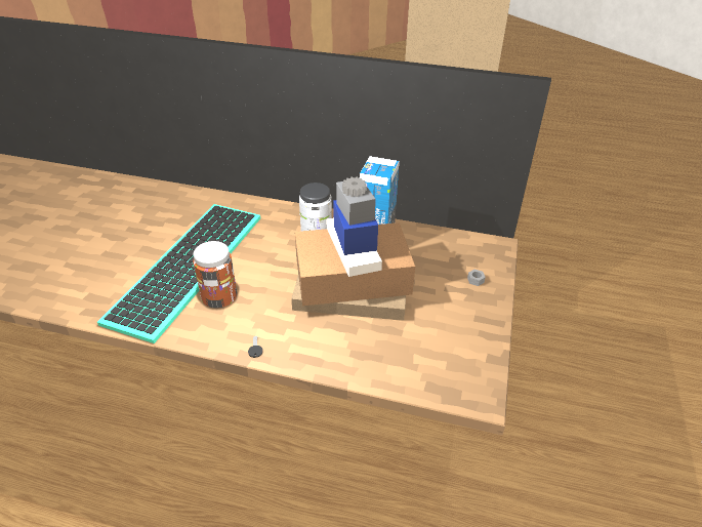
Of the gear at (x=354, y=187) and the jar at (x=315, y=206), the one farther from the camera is the jar.
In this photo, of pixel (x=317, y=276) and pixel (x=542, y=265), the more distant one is pixel (x=542, y=265).
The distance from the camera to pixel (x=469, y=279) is 1.24 metres.
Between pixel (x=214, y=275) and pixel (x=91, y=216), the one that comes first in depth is pixel (x=214, y=275).
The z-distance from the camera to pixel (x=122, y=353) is 1.92 metres.
